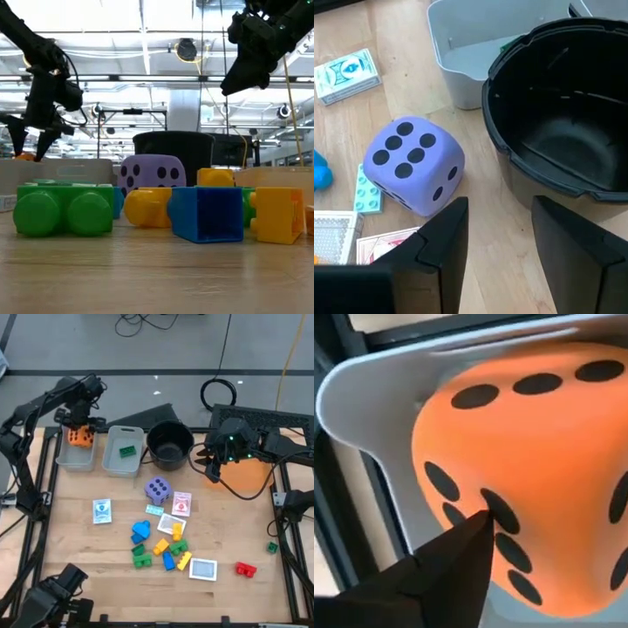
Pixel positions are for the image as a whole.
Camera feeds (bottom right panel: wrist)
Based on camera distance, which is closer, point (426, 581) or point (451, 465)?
point (426, 581)

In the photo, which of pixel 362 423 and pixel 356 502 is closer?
pixel 362 423

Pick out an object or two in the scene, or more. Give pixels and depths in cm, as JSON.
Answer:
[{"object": "orange die", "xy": [550, 478], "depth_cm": 8.9}]

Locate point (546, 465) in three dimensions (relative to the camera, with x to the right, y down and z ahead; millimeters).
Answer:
(19, -1, 89)

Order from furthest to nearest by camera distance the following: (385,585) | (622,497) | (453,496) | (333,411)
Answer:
(333,411) → (453,496) → (622,497) → (385,585)

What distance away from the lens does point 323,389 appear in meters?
0.13

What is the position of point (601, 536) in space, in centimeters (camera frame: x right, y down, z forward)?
(3.7, 1.9, 9.6)

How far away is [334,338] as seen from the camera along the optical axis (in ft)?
0.57

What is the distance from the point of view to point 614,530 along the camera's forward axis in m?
0.10

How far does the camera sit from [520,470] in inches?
3.61

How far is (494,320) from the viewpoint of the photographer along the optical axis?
6.47 inches

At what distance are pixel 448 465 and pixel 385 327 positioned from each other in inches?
4.37

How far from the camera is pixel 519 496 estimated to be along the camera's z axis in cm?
9.4

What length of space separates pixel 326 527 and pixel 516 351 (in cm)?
17.7

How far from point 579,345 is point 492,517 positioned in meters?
0.06

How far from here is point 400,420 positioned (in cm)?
16.9

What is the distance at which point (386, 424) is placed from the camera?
0.533 ft
